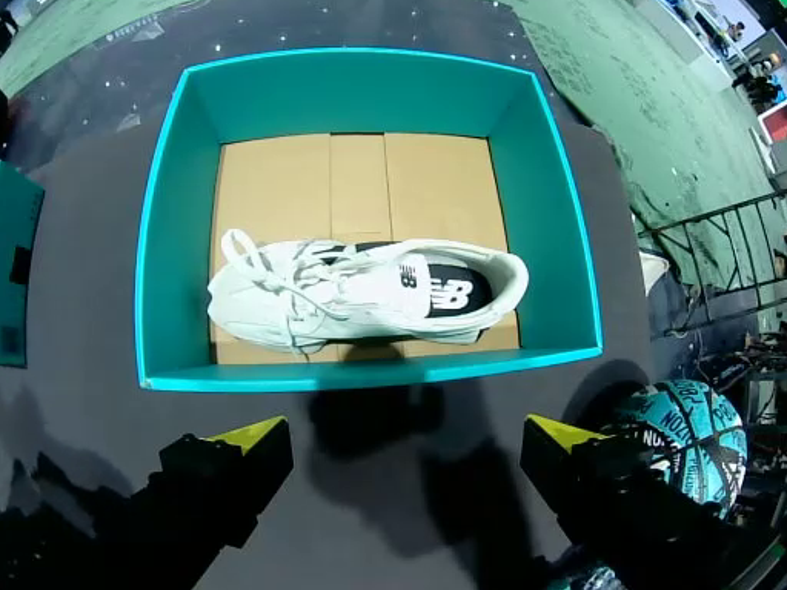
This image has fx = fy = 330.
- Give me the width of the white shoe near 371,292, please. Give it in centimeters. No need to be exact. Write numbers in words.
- Eight centimetres.
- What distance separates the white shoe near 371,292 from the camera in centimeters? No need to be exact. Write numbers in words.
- Twenty-four centimetres.
